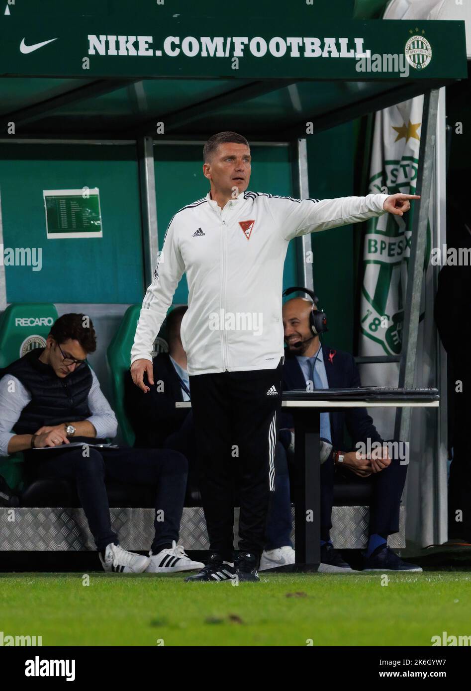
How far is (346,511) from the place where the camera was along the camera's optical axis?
13500 mm

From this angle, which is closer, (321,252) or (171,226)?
(171,226)

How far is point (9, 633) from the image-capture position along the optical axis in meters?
6.98

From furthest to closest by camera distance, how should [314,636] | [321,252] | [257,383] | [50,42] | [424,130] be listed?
[321,252] > [424,130] > [50,42] > [257,383] > [314,636]

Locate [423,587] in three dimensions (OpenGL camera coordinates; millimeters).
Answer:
(754, -968, -9805)

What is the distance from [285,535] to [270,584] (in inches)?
119

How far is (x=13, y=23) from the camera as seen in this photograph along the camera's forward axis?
476 inches

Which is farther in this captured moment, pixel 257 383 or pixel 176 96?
pixel 176 96

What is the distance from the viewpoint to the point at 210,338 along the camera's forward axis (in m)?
10.00

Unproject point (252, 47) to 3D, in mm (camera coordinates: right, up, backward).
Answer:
(88, 1547, -12711)

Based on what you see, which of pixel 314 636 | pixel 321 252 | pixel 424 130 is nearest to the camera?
pixel 314 636

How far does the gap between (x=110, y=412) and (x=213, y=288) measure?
13.7ft

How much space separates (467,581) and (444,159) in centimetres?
570

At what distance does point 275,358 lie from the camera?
33.0 feet

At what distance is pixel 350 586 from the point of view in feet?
31.8

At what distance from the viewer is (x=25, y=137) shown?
1602cm

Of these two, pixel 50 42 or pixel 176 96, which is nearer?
pixel 50 42

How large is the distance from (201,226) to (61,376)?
150 inches

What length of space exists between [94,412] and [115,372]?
2.85 feet

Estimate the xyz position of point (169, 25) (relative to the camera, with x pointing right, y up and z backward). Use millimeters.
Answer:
(-339, 1640, -12539)

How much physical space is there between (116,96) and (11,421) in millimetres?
2230

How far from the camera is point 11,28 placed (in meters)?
12.1

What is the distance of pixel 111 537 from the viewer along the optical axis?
40.9 ft
